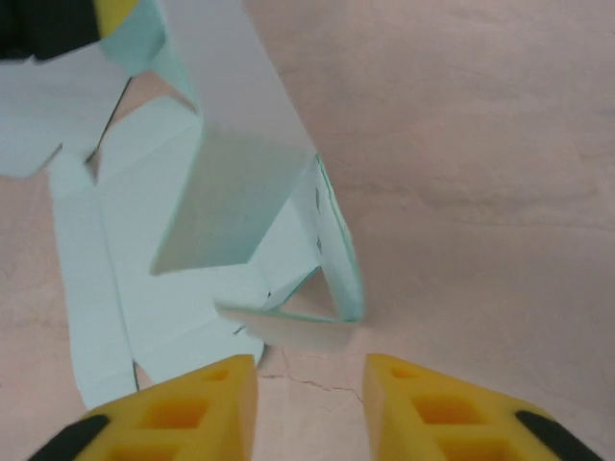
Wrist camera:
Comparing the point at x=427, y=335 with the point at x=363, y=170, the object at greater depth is the point at x=363, y=170.
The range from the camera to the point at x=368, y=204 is 9.4 inches.
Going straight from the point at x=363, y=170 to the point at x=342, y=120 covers 1.7 inches.
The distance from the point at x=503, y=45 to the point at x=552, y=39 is 1.1 inches.
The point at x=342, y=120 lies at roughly 10.5 inches from the camera.
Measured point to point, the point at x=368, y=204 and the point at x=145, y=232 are 6.3 inches apart.
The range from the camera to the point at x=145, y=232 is 10.8 inches.
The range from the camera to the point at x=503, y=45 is 10.0 inches.
